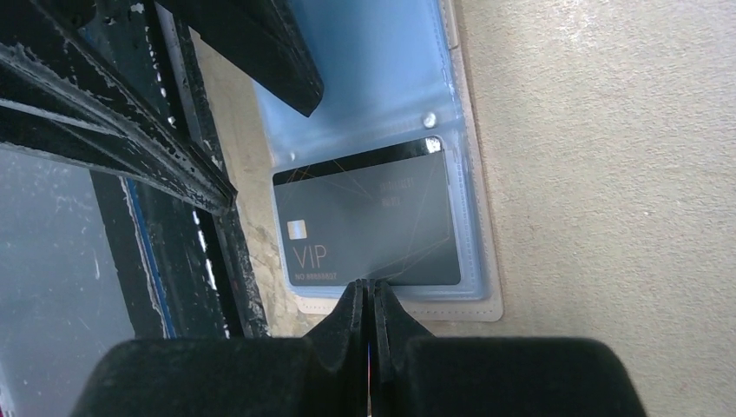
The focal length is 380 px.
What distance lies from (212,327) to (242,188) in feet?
0.322

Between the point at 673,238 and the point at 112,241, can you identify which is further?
the point at 112,241

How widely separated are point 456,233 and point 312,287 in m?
0.075

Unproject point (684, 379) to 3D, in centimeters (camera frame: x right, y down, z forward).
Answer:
(9.8, 5.2, 11.7)

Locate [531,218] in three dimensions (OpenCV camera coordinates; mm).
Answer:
(56, 2, 133)

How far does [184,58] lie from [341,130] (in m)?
0.127

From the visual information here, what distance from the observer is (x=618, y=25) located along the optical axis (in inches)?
4.37

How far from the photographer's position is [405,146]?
0.141 m

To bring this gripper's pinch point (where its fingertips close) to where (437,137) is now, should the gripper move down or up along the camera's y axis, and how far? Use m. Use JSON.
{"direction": "up", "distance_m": 0.063}

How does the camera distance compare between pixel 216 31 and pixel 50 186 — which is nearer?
pixel 216 31

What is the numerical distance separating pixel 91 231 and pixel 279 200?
220mm

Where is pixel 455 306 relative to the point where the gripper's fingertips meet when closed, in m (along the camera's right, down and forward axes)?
(0.035, 0.002, 0.005)

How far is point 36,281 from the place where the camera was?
1.250 feet

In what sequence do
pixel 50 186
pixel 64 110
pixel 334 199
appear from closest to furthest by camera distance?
pixel 64 110 < pixel 334 199 < pixel 50 186

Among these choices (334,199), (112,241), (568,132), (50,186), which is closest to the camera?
(568,132)

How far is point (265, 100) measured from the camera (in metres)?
0.180

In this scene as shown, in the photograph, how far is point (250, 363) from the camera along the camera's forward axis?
1.29 inches

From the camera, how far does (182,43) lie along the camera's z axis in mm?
217

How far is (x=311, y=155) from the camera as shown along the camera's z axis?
0.552ft

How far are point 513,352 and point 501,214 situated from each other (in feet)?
0.364

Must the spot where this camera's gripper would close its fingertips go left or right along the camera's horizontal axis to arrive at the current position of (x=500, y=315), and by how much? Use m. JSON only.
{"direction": "right", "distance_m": 0.050}

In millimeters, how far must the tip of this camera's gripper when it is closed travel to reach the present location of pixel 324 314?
53

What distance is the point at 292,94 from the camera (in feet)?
0.488

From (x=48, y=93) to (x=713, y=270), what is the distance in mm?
190

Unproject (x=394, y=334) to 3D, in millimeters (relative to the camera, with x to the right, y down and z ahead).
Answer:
(5, 28, 88)

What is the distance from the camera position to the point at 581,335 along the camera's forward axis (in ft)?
0.429
